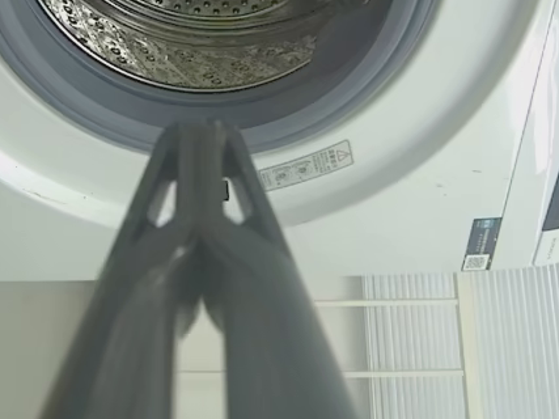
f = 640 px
camera depth of the surface at (117, 79): 53.9 cm
distance between the surface at (117, 79) and the surface at (62, 219): 13.5 cm
dist the surface at (41, 121) to the surface at (474, 403): 194.8 cm
depth at the surface at (474, 403): 217.1 cm
